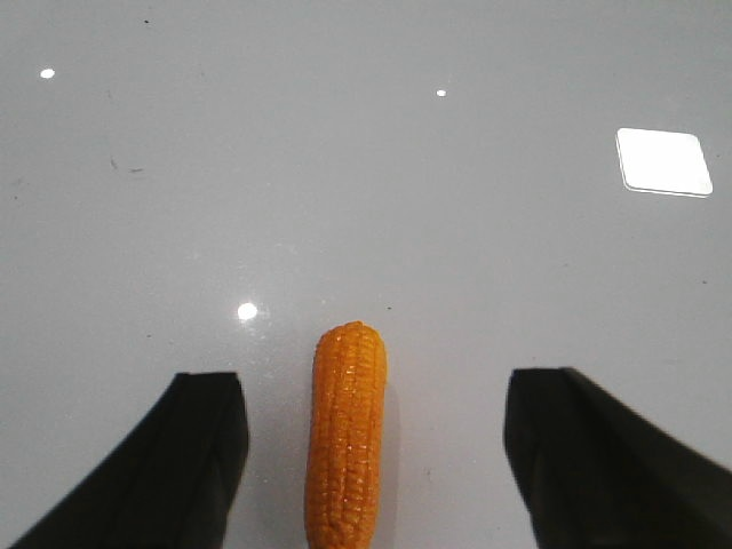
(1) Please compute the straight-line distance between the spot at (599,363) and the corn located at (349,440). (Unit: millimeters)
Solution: 181 millimeters.
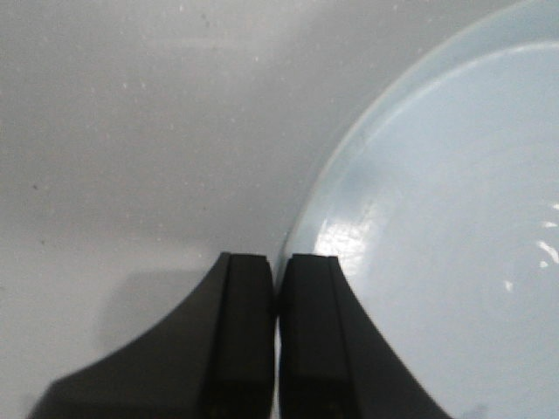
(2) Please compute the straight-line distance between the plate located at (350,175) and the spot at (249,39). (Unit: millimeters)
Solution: 52 millimeters.
